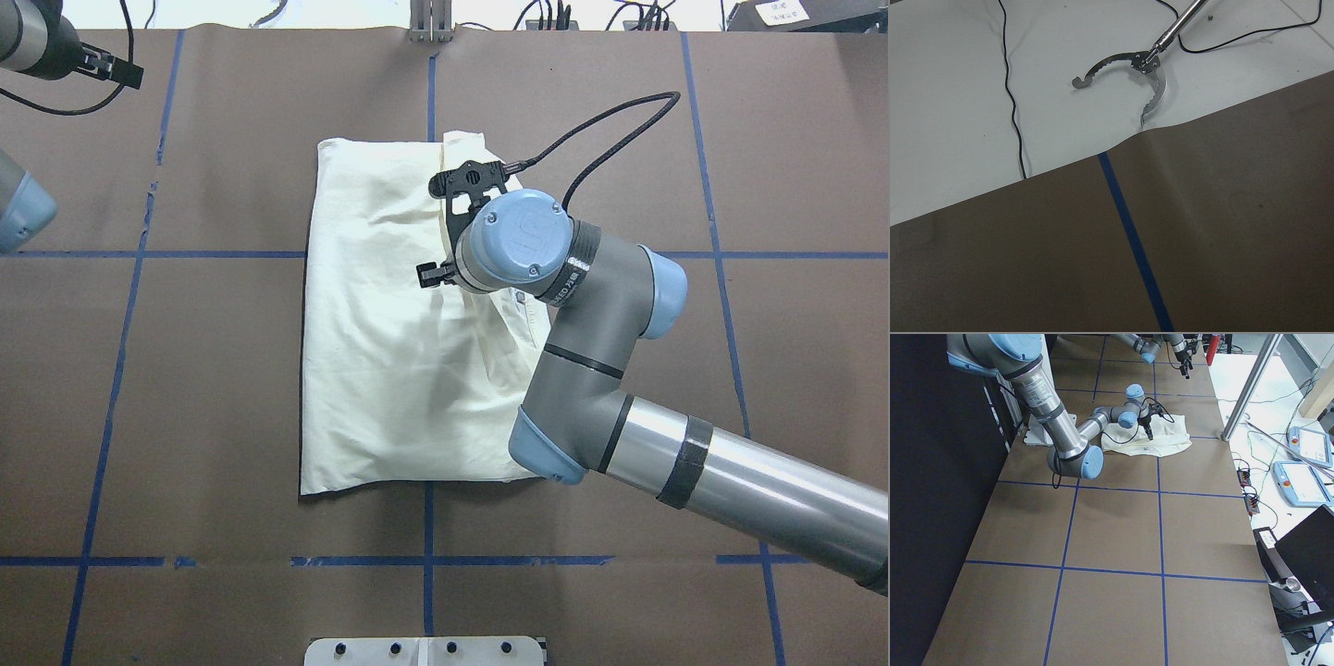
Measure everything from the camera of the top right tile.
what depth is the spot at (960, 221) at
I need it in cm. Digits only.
34.6

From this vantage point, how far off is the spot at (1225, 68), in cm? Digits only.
54.3

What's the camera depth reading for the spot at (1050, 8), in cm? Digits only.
69.2

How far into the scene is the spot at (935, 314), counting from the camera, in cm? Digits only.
30.1

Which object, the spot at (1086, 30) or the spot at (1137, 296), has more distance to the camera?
spot at (1086, 30)

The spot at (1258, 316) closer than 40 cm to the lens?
yes

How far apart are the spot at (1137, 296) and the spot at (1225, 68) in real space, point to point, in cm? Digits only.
41.1

